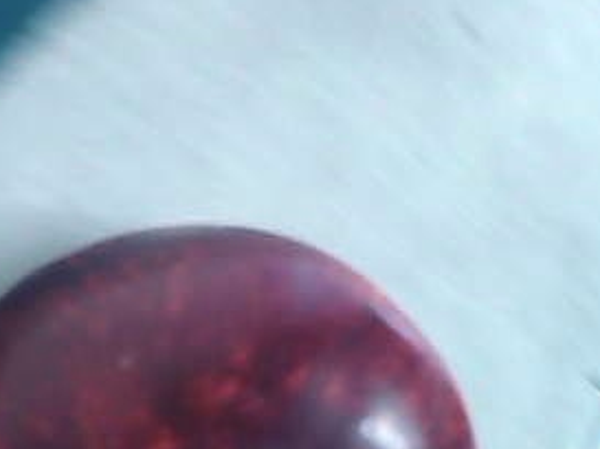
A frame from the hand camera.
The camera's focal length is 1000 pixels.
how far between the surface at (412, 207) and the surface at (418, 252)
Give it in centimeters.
Somewhere around 1.8 centimeters.
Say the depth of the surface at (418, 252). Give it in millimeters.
Around 383 millimeters.
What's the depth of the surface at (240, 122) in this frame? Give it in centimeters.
The surface at (240, 122) sits about 37.8 centimeters away.
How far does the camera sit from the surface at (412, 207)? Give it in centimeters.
39.0 centimeters, roughly.
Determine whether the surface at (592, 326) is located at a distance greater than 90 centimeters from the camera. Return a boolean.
False
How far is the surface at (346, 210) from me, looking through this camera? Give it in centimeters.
Roughly 37.9 centimeters.
